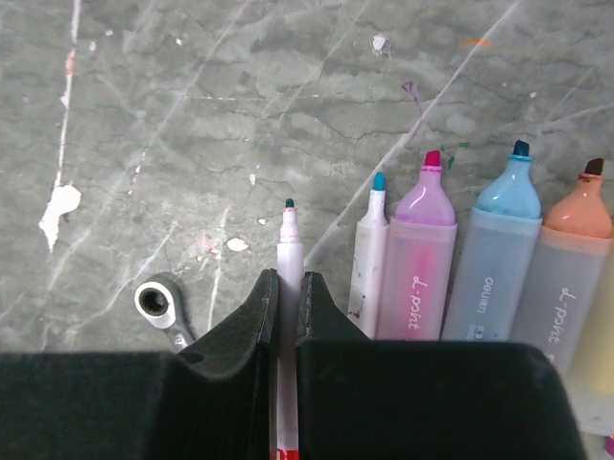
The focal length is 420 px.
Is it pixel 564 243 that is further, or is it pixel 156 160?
pixel 156 160

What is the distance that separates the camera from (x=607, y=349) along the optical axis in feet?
0.477

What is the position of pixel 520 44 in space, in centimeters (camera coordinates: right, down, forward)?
(7.2, -6.3, 13.8)

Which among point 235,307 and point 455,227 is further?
point 235,307

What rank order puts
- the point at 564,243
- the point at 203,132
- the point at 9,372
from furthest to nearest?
the point at 203,132 > the point at 564,243 > the point at 9,372

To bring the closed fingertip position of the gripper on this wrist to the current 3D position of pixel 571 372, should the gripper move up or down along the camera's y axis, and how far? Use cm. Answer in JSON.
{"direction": "down", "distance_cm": 3.4}

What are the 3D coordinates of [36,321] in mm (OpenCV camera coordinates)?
(-131, 45, 203)

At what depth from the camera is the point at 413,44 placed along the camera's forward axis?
5.67 inches

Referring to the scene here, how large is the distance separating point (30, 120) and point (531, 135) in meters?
0.200

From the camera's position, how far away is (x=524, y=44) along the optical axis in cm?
13.8

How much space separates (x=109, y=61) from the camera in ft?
0.539

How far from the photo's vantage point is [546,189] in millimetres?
148

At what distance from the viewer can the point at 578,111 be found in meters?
0.140

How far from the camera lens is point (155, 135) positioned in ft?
0.553

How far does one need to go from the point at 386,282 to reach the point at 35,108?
16.2 centimetres

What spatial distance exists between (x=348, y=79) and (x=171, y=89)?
69 mm

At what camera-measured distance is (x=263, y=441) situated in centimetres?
6.9

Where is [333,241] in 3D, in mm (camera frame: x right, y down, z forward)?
(11, 5, 167)

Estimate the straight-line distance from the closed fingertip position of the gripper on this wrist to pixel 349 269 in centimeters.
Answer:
2.8

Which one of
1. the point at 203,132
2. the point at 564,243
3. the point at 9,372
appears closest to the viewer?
the point at 9,372

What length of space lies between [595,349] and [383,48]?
0.132 metres

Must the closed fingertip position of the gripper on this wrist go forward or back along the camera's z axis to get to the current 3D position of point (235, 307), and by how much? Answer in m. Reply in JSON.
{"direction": "forward", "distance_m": 0.032}

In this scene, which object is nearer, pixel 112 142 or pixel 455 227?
pixel 455 227

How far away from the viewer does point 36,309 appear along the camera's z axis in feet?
0.659

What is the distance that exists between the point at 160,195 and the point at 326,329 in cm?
11.3

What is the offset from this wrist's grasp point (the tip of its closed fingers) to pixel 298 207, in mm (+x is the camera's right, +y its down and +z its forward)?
(0, -27, 16)

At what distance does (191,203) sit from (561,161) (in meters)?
0.142
